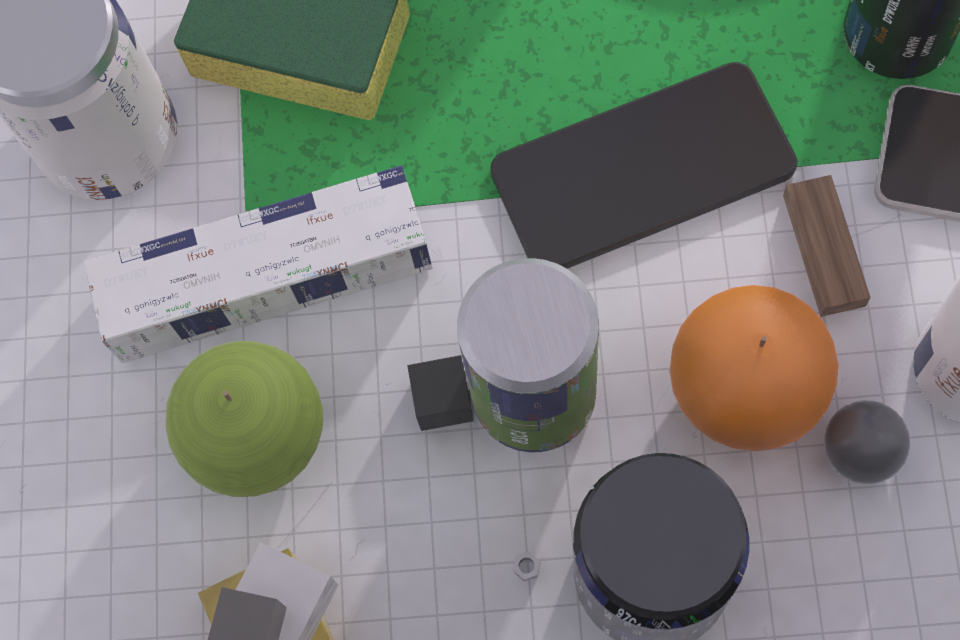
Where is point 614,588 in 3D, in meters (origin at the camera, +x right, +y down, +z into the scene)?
(0.060, 0.120, 0.701)

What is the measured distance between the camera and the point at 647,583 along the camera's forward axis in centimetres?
70.1

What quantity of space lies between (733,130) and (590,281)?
11.7 cm

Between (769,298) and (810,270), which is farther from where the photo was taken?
(810,270)

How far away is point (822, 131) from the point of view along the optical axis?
0.88 m

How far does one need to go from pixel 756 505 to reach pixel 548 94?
26.1 centimetres

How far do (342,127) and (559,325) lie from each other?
0.24 m

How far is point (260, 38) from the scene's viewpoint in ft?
2.87

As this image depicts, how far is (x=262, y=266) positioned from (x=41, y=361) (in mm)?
141

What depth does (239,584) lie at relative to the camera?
762mm

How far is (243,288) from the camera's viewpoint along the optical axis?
0.83 metres

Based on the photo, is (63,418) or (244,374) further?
(63,418)

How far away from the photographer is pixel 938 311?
2.563 ft

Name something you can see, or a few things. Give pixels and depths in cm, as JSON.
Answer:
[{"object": "phone", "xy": [643, 166], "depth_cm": 87.0}, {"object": "ball", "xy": [867, 442], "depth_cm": 78.0}]

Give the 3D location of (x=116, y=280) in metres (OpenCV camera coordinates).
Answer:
(-0.192, -0.021, 0.832)

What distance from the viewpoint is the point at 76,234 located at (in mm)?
887

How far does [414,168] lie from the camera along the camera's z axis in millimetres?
887

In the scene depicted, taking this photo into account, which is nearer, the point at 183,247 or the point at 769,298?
the point at 769,298
